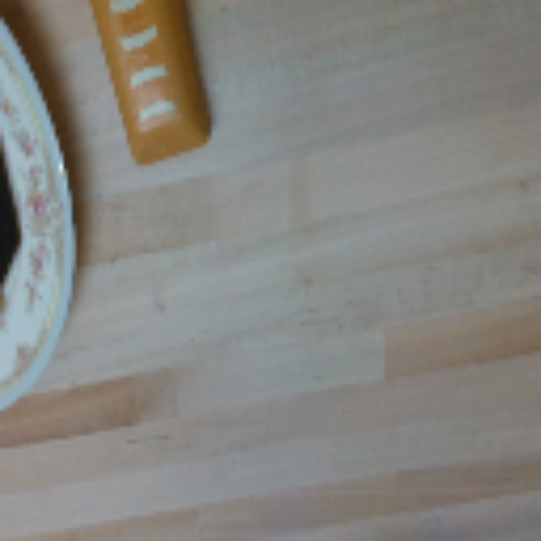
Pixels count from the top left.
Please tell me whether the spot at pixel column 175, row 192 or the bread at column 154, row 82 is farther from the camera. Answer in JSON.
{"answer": "spot at pixel column 175, row 192"}

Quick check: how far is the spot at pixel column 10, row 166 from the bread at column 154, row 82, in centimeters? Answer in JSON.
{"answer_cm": 11.5}

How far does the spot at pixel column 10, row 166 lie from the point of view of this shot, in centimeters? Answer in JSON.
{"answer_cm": 35.3}

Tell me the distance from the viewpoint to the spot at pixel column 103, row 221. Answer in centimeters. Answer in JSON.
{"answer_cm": 37.0}

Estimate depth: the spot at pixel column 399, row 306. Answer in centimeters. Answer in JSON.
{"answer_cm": 38.9}

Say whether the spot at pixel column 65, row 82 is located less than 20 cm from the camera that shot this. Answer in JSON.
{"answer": false}

